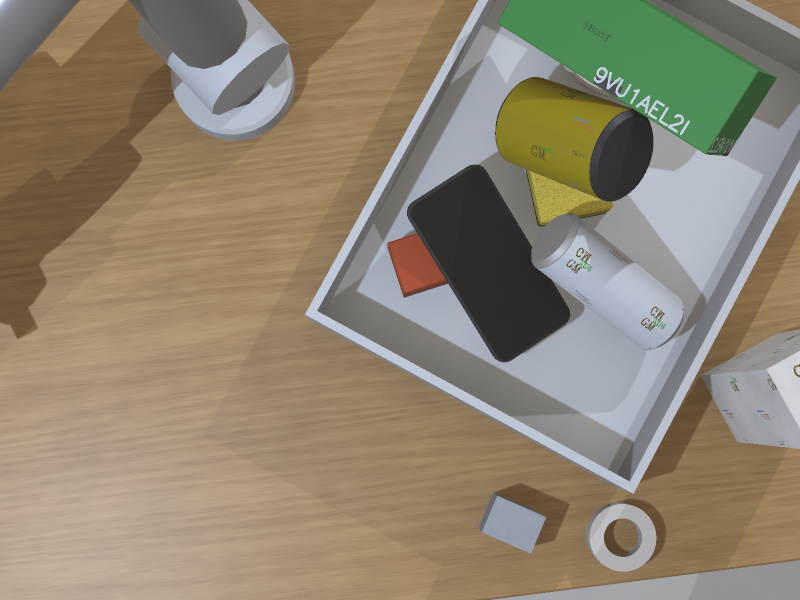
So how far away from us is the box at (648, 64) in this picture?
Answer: ~104.0 cm.
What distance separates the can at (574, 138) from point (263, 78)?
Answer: ~24.7 cm.
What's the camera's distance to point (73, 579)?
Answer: ~116.4 cm.
